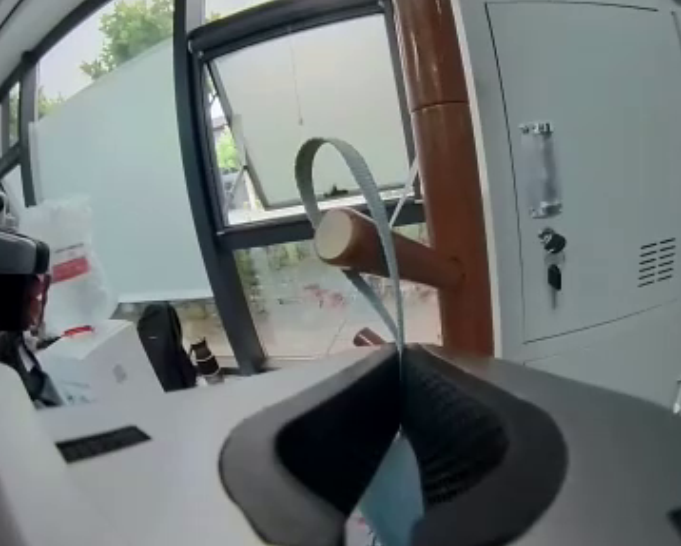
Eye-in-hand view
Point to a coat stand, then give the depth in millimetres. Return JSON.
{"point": [427, 54], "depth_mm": 114}
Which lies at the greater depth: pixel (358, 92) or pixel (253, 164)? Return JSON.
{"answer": "pixel (253, 164)"}
